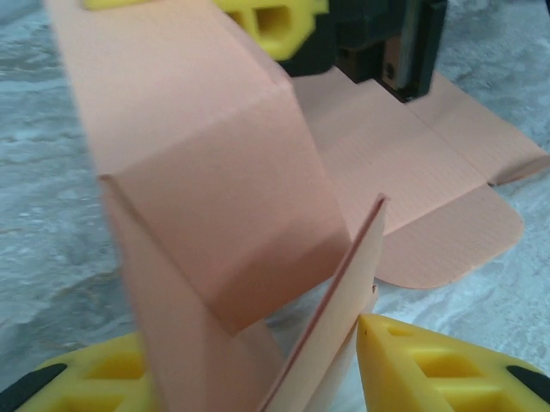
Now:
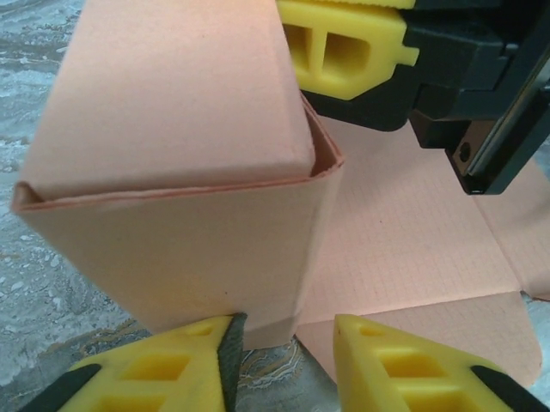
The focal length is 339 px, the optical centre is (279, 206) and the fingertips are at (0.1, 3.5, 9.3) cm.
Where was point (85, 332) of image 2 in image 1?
[87, 277]
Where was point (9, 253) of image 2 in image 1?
[11, 228]
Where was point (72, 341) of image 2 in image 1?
[77, 284]
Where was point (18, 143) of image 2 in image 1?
[5, 142]
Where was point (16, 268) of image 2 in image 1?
[20, 238]
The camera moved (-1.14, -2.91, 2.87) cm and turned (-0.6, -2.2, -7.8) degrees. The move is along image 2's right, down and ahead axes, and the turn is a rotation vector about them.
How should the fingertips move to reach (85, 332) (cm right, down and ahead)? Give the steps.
In image 1: (87, 277)
Lens distortion: small
Without the rotation = (87, 277) rotated by (0.6, 2.2, 7.8) degrees = (97, 247)
Shift in y = 247 - 332 = -85 px
Pixels from centre = 247 - 206 = 41 px
Depth = (focal length × move down - pixels from centre × move ahead) / shift = (339 × (-2.91) - 41 × 2.87) / (-85) = (-986.49 - 117.67) / (-85) = -1104.16 / (-85) = 13.0 cm
Right of the camera ≈ -7.6 cm
Down from the camera ≈ 4.9 cm
From the fingertips = (right, down, depth) - fingertips = (-7.6, 4.9, 13.0) - (0.1, 3.5, 9.3) = (-7.7, 1.4, 3.7) cm
If I closed now, would that point be between the fingertips? no
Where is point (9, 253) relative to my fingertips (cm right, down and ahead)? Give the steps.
In image 1: (11, 228)
Lens distortion: small
Without the rotation = (11, 228) rotated by (0.6, 2.2, 7.8) degrees = (31, 189)
Shift in y = 189 - 253 = -64 px
Pixels from centre = 189 - 206 = -17 px
Depth = (focal length × move down - pixels from centre × move ahead) / shift = (339 × (-2.91) - (-17) × 2.87) / (-64) = (-986.49 - (-48.79)) / (-64) = -937.7 / (-64) = 14.7 cm
Right of the camera ≈ -11.9 cm
Down from the camera ≈ 2.1 cm
From the fingertips = (right, down, depth) - fingertips = (-11.9, 2.1, 14.7) - (0.1, 3.5, 9.3) = (-12.0, -1.4, 5.4) cm
If I closed now, would that point be between the fingertips? no
